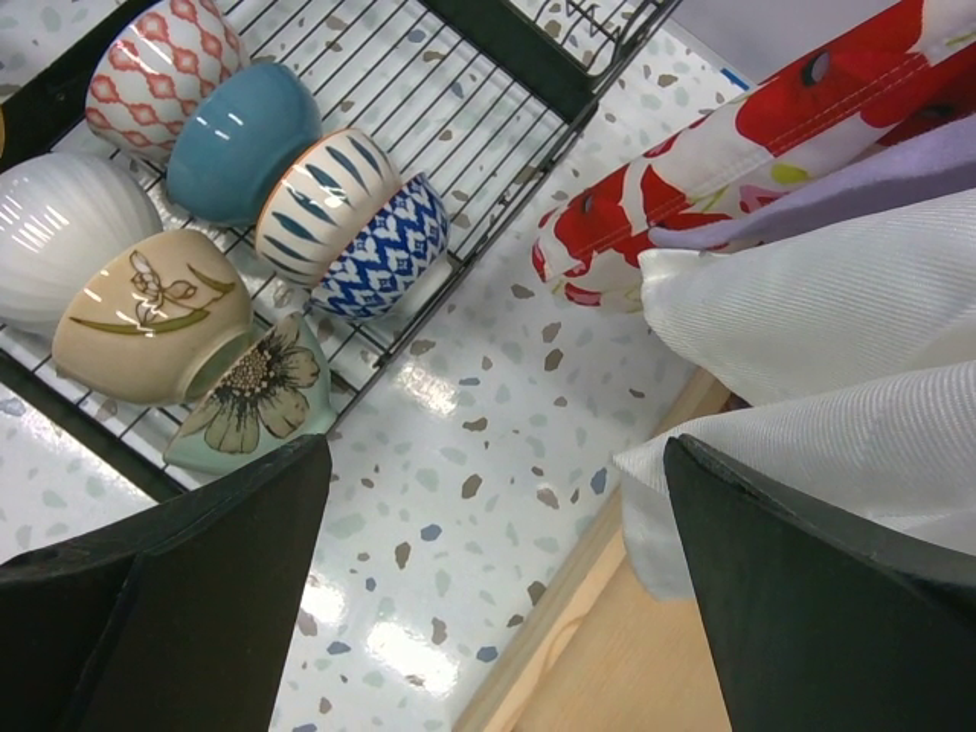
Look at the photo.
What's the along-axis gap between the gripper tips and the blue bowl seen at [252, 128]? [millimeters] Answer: Approximately 255 mm.
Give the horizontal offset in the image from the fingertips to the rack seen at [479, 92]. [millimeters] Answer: Left by 16 mm.
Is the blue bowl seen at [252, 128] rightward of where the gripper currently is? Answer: No.
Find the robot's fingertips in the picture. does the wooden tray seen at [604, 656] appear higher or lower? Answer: Lower.
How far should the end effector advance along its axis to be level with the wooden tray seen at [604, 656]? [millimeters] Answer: Approximately 46 mm.
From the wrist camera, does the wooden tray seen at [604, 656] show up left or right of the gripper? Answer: Right.
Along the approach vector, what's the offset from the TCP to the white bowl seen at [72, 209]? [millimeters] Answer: Approximately 196 mm.
